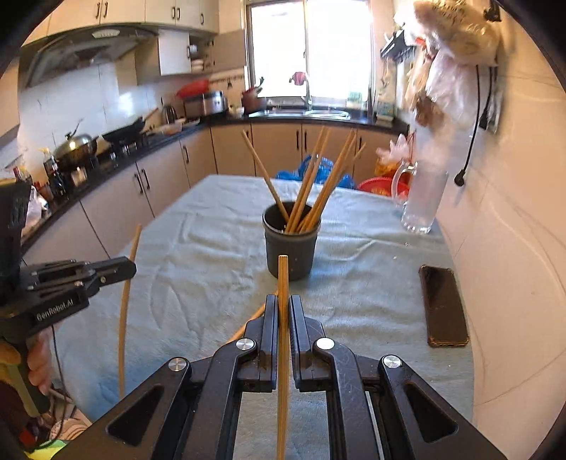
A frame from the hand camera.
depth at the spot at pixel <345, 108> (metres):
1.550
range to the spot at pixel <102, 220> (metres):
0.798
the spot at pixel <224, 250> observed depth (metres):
0.399
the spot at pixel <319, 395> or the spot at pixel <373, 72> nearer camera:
spot at pixel <319, 395>
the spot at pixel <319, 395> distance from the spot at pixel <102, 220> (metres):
1.121
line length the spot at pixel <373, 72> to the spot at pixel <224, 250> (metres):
1.873
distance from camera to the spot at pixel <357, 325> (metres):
0.274
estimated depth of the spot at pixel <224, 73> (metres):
1.560
